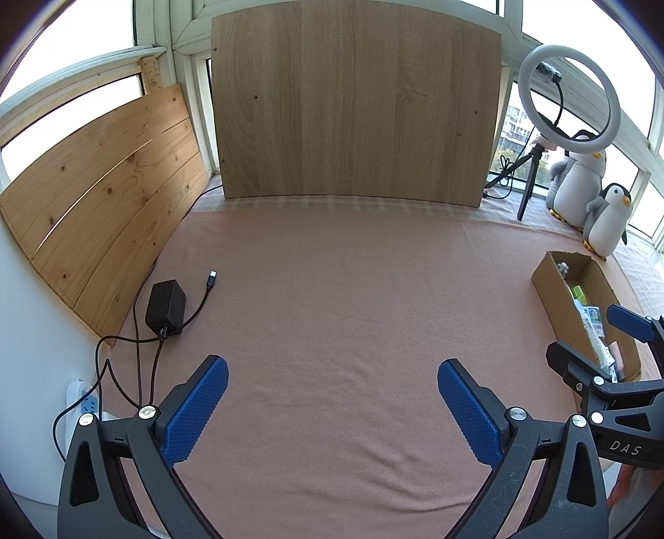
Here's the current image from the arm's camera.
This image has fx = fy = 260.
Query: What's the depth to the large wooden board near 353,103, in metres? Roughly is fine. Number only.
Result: 0.37
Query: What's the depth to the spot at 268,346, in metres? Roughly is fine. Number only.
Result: 0.29
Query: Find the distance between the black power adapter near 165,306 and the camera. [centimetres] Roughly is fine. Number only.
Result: 27
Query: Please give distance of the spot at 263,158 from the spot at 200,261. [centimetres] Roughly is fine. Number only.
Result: 23
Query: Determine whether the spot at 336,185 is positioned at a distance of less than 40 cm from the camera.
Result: nope
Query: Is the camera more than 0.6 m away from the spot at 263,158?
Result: nope
